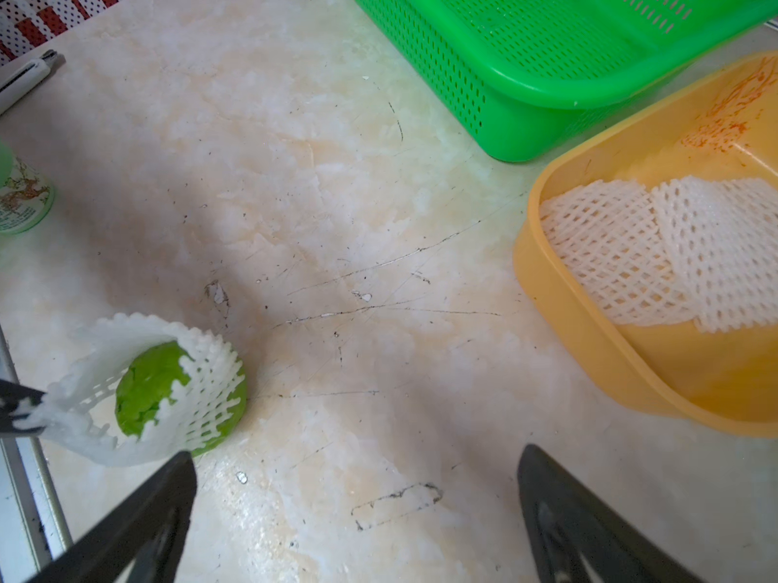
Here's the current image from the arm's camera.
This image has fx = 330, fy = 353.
The gripper's remaining advance to be level with the yellow tub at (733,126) is 22.3 cm.
The bumpy green custard apple lies to the gripper's left.
Measured along the approach axis, the fingertips are short of the bumpy green custard apple by 7.4 cm.
The up/down offset of the yellow tub from the tool axis, in the gripper's frame, is 7.9 cm up.
